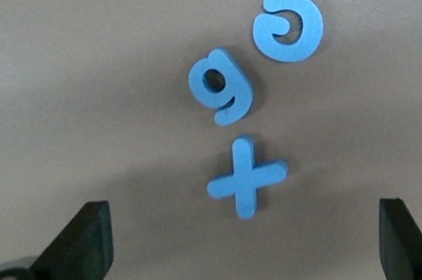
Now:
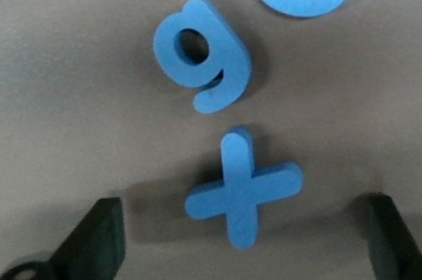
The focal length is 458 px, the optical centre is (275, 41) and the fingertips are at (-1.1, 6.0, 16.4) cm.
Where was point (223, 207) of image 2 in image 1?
[233, 189]
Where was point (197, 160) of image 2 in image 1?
[215, 157]
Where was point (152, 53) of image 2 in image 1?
[187, 85]
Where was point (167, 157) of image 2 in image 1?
[194, 155]
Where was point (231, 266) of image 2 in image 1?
[236, 229]
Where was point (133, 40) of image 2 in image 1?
[173, 76]
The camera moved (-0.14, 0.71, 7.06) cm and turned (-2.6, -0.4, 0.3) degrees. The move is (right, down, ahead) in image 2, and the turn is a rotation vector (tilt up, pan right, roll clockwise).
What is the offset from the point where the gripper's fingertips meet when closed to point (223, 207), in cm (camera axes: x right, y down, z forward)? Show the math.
Match in image 1: (233, 189)
Lens distortion: small
Without the rotation = (233, 189) rotated by (2.6, 0.4, -0.3) degrees = (237, 166)
Shift in y = 166 − 207 = -41 px
Pixels from centre = 166 − 41 = 125 px
Depth = (focal length × move down − pixels from centre × move ahead) / shift = (458 × 0.71 − 125 × 7.06) / (-41) = (325.18 − 882.5) / (-41) = -557.32 / (-41) = 13.6 cm
Right of the camera = (x − centre x) × depth / focal length = (223 − 275) × 13.6 / 458 = -1.5 cm
Down from the camera = (y − centre y) × depth / focal length = (207 − 41) × 13.6 / 458 = 4.9 cm
From the fingertips = (right, down, depth) − fingertips = (-1.5, 4.9, 13.6) − (-1.1, 6.0, 16.4) = (-0.4, -1.1, -2.8) cm
Is that point where the fingertips would close? maybe
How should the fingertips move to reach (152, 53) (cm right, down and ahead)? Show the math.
Match in image 1: (187, 85)
Lens distortion: small
Without the rotation = (187, 85) rotated by (2.6, 0.4, -0.3) degrees = (191, 65)
Shift in x = 191 − 152 = 39 px
Pixels from centre = 191 − 275 = -84 px
Depth = (focal length × move right − pixels from centre × move ahead) / shift = (458 × (-0.14) − (-84) × 7.06) / 39 = (-64.12 − (-593.04)) / 39 = 528.92 / 39 = 13.6 cm
Right of the camera = (x − centre x) × depth / focal length = (152 − 275) × 13.6 / 458 = -3.7 cm
Down from the camera = (y − centre y) × depth / focal length = (53 − 41) × 13.6 / 458 = 0.4 cm
From the fingertips = (right, down, depth) − fingertips = (-3.7, 0.4, 13.6) − (-1.1, 6.0, 16.4) = (-2.6, -5.6, -2.8) cm
Is that point where the fingertips would close? no
